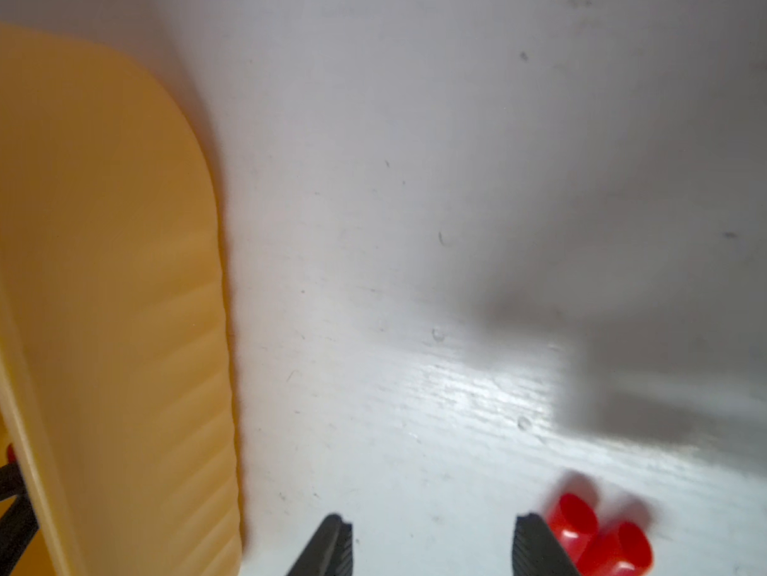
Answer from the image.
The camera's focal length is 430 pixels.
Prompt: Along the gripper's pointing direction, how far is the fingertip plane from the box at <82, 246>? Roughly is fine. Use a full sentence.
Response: For the fingertips to be even with the box at <82, 246>, the arm must advance 2 cm.

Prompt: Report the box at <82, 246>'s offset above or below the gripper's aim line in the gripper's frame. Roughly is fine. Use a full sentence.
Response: The TCP, moving up or down in the end effector's frame to center on the box at <82, 246>, needs to go 6 cm up.

